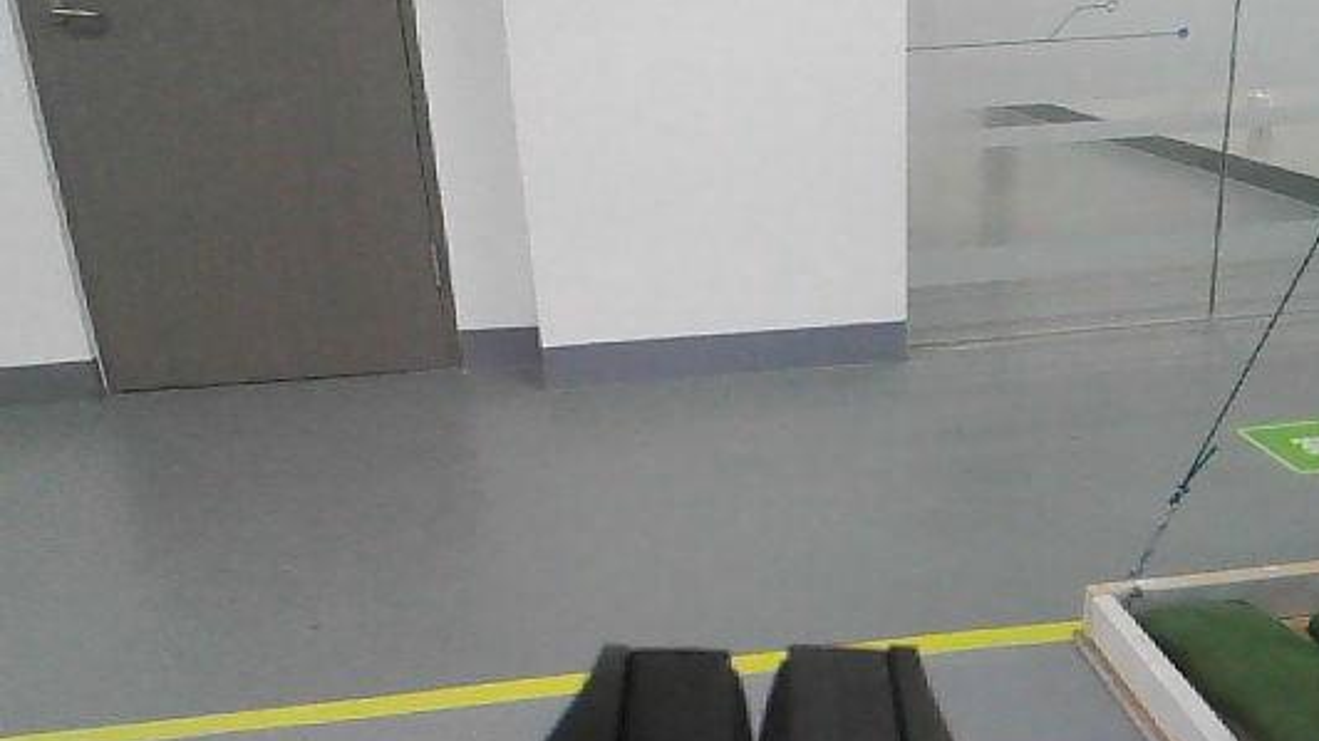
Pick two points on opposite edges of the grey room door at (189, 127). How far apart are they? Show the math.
Real size ≈ 90.3 cm
Edges: (50, 147), (423, 96)
Size in pixels = √((423 − 50)² + (147 − 96)²) = 376 px
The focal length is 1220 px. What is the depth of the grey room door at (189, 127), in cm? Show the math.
Depth = focal length × real size ÷ size in pixels = 1220 × 90.3 ÷ 376 = 293.0 cm
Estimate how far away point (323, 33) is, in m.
3.03
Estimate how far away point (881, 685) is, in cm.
11.5
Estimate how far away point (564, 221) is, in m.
3.01
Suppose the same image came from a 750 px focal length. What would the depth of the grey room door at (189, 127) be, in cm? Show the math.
Depth = focal length × real size ÷ size in pixels = 750 × 90.3 ÷ 376 = 180.1 cm
